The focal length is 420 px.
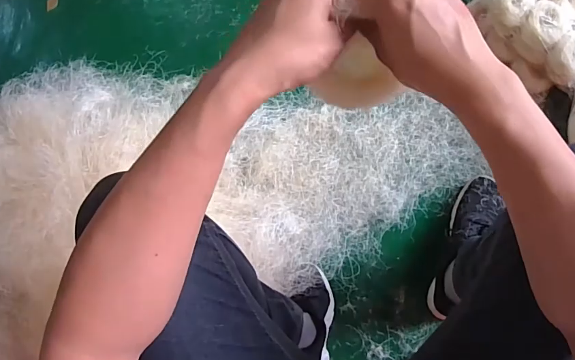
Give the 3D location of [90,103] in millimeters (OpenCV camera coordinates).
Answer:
(-363, -128, 696)

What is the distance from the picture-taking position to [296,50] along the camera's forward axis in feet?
0.912

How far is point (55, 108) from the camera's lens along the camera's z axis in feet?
2.254

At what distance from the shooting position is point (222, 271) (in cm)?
38.7

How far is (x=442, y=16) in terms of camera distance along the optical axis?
0.263m

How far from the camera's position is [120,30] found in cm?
96.2

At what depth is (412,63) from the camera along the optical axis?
10.79 inches

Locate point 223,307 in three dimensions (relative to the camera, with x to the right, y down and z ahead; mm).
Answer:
(-60, 119, 374)

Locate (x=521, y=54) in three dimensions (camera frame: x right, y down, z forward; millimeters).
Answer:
(482, -249, 736)

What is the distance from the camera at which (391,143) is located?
2.681 ft

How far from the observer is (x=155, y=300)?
293mm

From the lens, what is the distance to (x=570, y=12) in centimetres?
63.4
